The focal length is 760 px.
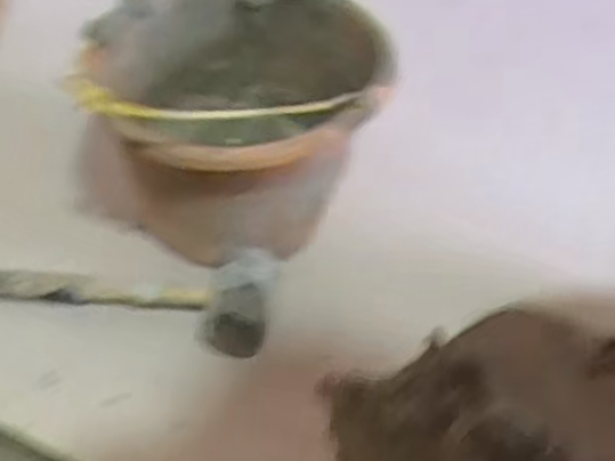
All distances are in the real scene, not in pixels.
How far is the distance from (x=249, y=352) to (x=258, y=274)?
0.076 meters

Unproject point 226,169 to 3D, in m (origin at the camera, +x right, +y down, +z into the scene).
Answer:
(-0.062, -0.047, 0.578)

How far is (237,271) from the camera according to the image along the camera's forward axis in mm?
666

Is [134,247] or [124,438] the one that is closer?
[124,438]

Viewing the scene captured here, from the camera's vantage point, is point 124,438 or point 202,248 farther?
point 202,248

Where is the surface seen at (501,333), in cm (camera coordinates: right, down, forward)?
(9.8, 5.3, 39.9)

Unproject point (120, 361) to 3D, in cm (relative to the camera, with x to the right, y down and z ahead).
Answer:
(-16.3, 11.4, 65.3)

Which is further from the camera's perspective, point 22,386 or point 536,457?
point 22,386

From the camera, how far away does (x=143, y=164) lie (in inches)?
23.49

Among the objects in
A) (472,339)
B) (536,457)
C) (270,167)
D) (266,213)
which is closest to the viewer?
(536,457)

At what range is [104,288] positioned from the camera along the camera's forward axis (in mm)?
673

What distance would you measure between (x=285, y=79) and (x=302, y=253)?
202mm

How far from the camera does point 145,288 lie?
2.206ft

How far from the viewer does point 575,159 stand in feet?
4.699

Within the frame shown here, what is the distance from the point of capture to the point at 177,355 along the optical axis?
0.662m

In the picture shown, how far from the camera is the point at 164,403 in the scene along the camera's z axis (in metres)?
0.626

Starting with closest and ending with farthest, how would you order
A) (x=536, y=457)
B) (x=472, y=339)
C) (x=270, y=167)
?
(x=536, y=457)
(x=472, y=339)
(x=270, y=167)

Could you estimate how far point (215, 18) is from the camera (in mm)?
747

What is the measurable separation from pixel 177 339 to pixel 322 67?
0.324 metres

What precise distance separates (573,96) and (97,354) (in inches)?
38.85

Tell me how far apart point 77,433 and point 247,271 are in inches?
7.79

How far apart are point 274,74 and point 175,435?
392mm

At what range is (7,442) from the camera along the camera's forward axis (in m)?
0.584
